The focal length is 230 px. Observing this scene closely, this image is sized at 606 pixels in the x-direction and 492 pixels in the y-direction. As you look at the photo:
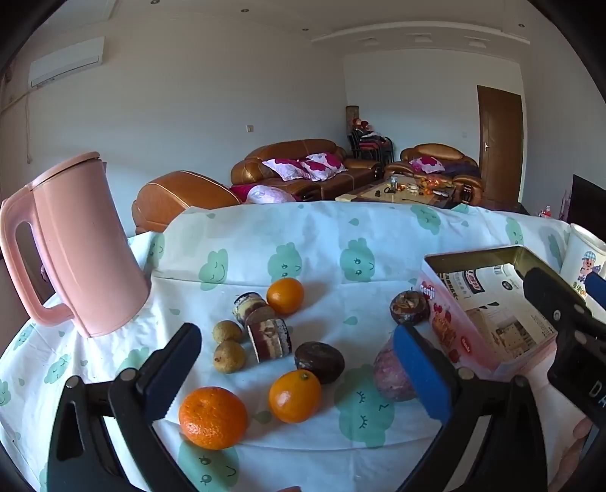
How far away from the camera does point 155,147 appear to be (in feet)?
5.623

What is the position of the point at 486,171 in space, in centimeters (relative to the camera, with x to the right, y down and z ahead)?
(333.8, -154.0, 283.4)

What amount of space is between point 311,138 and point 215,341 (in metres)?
3.718

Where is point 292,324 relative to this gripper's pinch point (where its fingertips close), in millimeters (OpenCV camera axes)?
(-4, 29, 91)

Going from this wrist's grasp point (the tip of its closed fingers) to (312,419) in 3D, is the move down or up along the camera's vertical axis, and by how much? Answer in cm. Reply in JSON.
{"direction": "down", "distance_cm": 7.8}

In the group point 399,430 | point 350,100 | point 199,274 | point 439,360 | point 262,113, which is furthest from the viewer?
point 350,100

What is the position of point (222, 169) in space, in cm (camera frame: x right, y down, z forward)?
(-83.9, -100.9, 238.7)

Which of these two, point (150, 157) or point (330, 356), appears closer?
point (330, 356)

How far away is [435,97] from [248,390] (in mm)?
4672

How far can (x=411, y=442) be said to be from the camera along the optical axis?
104 millimetres

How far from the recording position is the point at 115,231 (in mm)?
226

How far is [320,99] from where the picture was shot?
3.254 meters

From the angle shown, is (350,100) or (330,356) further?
(350,100)

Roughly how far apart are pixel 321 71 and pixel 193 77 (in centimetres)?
247.7

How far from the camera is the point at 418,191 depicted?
1.729 metres

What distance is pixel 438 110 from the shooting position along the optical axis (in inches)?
113.43

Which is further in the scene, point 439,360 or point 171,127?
point 171,127

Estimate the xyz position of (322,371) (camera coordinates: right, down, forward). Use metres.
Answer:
(0.018, 0.079, 0.148)

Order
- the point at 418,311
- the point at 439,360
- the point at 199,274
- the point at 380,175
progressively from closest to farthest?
the point at 439,360 < the point at 418,311 < the point at 199,274 < the point at 380,175

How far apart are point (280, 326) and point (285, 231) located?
0.163m

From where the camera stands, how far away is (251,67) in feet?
7.095

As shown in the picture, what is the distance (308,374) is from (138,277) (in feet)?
0.889

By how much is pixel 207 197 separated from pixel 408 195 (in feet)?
4.853

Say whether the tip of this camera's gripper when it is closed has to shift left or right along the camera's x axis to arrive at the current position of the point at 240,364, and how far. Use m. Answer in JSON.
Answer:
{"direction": "left", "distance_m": 0.045}

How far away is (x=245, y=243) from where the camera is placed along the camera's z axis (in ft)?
1.007

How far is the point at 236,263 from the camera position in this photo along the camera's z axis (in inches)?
11.71

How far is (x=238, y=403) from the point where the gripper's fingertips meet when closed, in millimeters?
69
